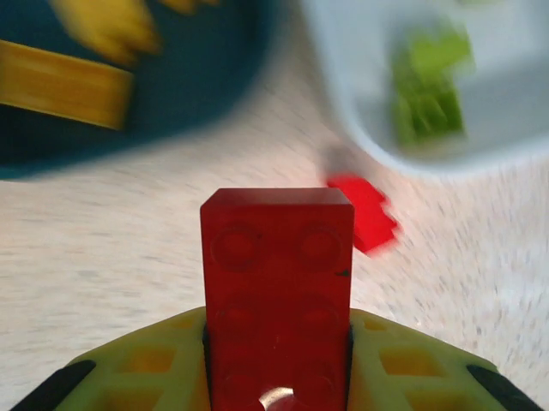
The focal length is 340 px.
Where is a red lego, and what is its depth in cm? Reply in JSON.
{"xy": [277, 246], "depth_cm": 6.5}
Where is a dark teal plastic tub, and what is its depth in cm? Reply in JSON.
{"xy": [210, 62], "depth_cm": 19.6}
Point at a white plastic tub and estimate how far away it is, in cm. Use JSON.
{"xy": [355, 33], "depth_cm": 20.0}
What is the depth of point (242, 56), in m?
0.195
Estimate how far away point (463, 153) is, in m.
0.211
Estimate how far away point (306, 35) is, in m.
0.199
